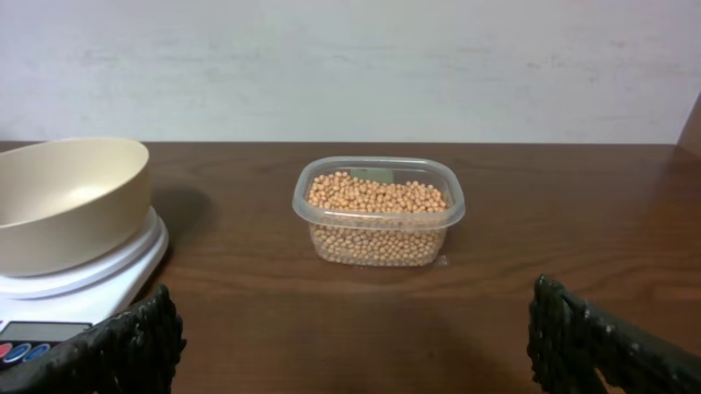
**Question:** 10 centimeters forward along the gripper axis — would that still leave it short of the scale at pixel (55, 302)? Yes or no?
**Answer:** yes

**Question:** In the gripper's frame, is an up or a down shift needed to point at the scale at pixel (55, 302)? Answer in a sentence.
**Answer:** It's down.

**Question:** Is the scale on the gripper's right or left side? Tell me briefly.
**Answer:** Left, no doubt.

